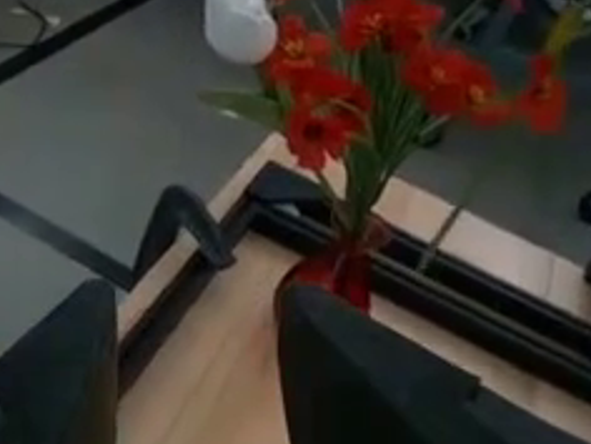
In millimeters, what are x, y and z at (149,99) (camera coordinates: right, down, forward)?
(-469, -391, 2538)

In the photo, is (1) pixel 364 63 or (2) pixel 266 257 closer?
(1) pixel 364 63

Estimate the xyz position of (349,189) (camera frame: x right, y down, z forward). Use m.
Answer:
(0.031, -0.021, 0.523)

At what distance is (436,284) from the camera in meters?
0.70

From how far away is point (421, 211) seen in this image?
80.5 cm

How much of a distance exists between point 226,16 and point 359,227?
8.65 inches

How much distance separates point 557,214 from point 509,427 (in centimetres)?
282.2

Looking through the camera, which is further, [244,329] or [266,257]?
[266,257]

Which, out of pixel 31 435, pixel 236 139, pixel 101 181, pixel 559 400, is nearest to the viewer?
pixel 31 435

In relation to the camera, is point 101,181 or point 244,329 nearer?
point 244,329

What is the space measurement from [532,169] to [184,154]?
127.3 centimetres

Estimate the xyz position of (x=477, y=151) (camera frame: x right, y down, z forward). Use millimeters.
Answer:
(604, -245, 2951)

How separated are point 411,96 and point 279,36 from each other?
85 millimetres

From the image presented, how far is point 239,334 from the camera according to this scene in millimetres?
595

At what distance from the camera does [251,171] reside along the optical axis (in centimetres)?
75.2

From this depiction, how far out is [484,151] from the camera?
297.4 cm

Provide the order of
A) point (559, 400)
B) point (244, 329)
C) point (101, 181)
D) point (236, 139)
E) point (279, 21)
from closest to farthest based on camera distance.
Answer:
1. point (279, 21)
2. point (244, 329)
3. point (559, 400)
4. point (101, 181)
5. point (236, 139)

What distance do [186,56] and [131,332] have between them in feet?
7.99

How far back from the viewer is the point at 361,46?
429 mm

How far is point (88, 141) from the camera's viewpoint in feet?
7.36

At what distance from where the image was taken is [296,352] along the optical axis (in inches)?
3.94

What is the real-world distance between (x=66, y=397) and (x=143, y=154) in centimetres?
225.9

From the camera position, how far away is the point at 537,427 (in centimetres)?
7.4
